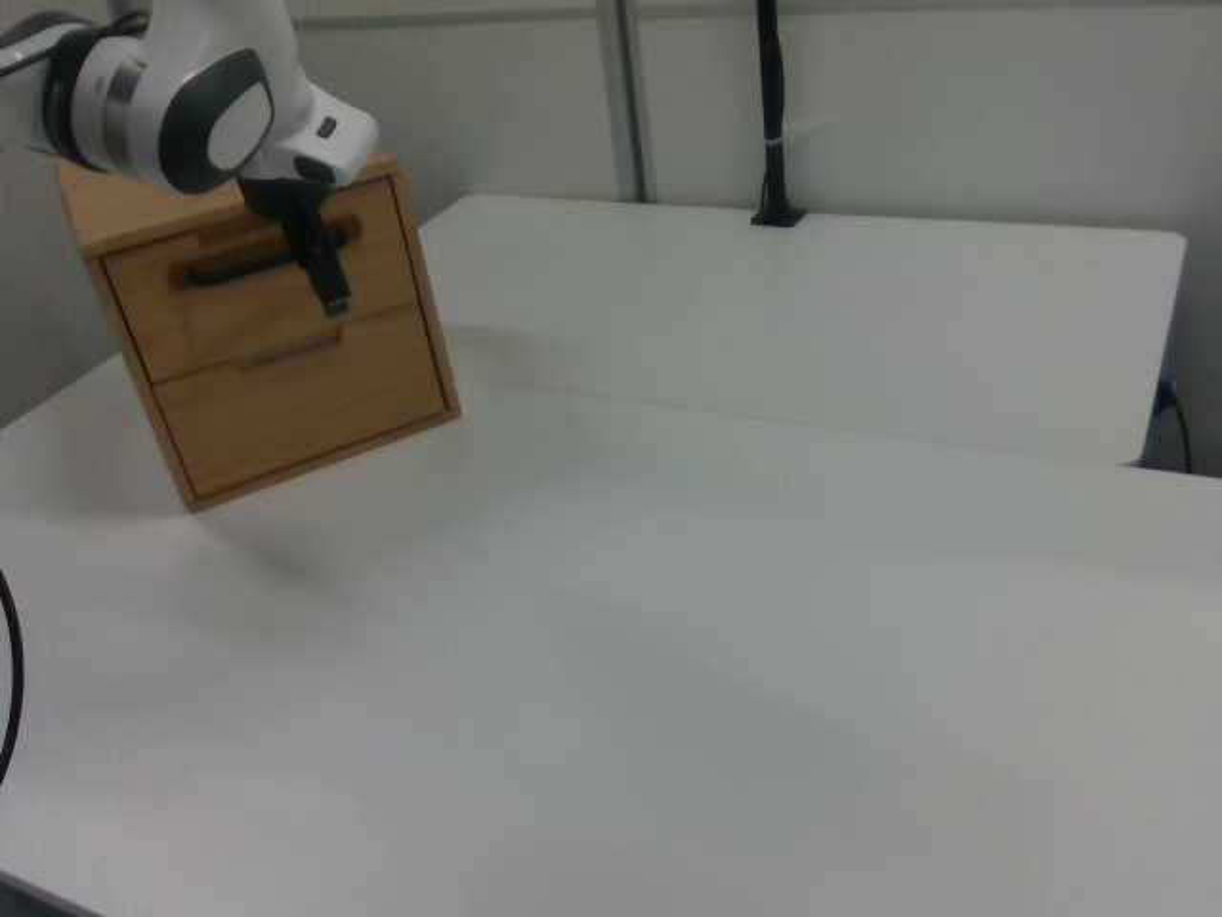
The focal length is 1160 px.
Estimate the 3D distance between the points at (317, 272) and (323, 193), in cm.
6.6
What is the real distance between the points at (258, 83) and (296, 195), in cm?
14.8
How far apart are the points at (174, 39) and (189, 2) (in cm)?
2.7
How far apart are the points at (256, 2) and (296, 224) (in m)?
0.211
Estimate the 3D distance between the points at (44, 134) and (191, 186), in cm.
10.9
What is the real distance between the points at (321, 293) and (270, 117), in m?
0.194
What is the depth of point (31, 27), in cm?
81.5
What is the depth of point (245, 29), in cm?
81.8
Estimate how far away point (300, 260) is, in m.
1.024
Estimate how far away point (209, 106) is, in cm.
79.3
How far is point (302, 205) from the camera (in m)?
0.976
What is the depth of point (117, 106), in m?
0.787
